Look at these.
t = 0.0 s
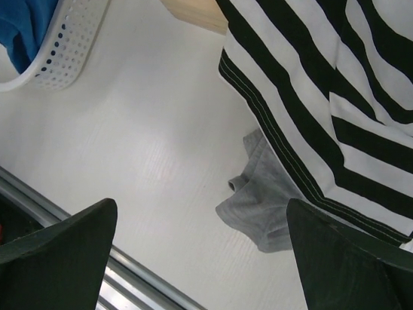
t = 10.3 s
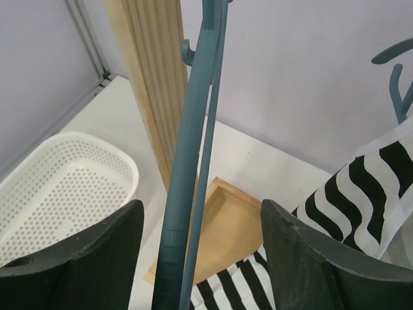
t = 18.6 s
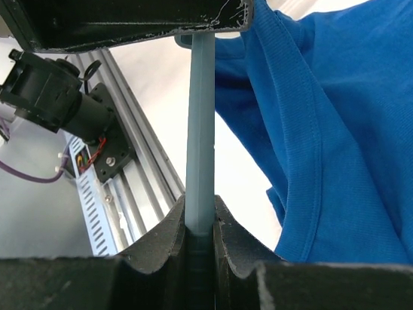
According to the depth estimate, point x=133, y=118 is 45.1 centimetres from the camera.
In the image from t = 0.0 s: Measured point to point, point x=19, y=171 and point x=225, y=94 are 35.1 centimetres apart.
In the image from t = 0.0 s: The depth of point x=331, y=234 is 9.7 centimetres.
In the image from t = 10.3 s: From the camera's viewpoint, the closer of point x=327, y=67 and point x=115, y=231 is point x=115, y=231.
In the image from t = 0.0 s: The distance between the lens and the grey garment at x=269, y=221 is 30.5 centimetres.
